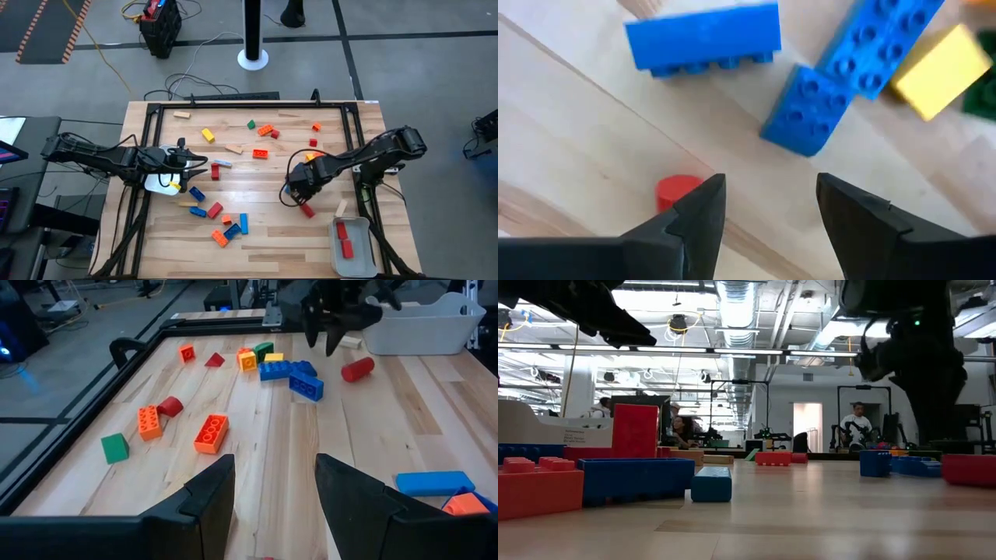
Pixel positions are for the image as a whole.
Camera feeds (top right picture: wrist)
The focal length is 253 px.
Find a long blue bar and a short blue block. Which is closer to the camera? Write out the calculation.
Long blue bar: at (702, 39), depth: about 10.9 cm
Short blue block: at (805, 117), depth: about 13.4 cm
Compare the depths: 10.9 < 13.4
Closer: long blue bar
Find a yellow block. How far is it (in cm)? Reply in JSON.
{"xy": [937, 70], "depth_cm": 12.6}
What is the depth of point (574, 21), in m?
0.134
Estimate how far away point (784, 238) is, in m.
0.190
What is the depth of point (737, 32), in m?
0.108
